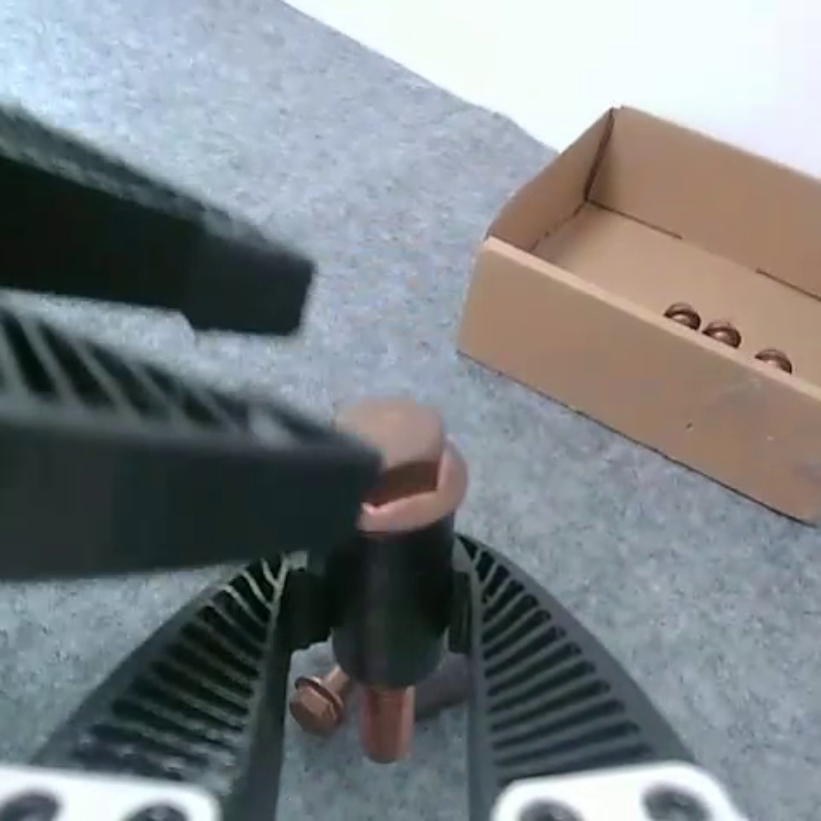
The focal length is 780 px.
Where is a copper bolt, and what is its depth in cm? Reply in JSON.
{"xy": [317, 707], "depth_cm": 25.3}
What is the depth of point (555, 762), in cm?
8.1
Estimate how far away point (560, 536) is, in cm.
33.2
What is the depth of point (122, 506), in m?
0.07
